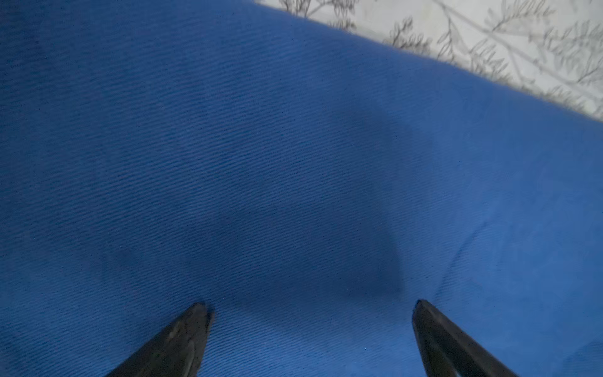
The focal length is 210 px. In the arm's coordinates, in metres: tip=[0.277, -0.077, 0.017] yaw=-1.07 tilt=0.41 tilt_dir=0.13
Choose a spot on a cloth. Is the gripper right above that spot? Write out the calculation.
Cloth: at (241, 160)
Going straight down, the gripper lands at: (303, 305)
Offset right in the image ~ -0.025 m
Offset up in the image ~ 0.062 m
Image right, in the arm's axes = (cos(yaw), sin(yaw)) = (cos(-1.07), sin(-1.07)) = (0.480, -0.877)
Image up, in the arm's axes = (-sin(yaw), cos(yaw)) = (0.877, 0.480)
Move = offset right * image right + offset up * image up = -0.025 * (0.480, -0.877) + 0.062 * (0.877, 0.480) = (0.042, 0.052) m
Goal = tip + move = (0.277, -0.077) + (0.042, 0.052) = (0.319, -0.025) m
Length of the move = sqrt(0.042**2 + 0.052**2) = 0.067 m
Lined up (within 0.02 m)? 0.067 >= 0.02, so no
